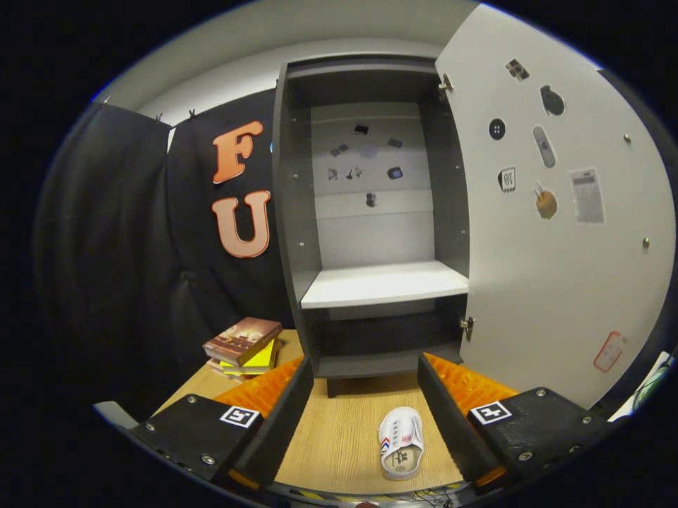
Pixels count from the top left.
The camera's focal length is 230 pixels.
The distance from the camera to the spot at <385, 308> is 68.1 cm.
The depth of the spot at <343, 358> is 48.1 cm.
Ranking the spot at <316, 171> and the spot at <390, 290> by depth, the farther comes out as the spot at <316, 171>.
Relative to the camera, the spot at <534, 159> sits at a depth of 16.4 cm.
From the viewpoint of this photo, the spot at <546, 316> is 17.5 cm away.
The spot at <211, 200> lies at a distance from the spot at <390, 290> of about 85.3 cm.
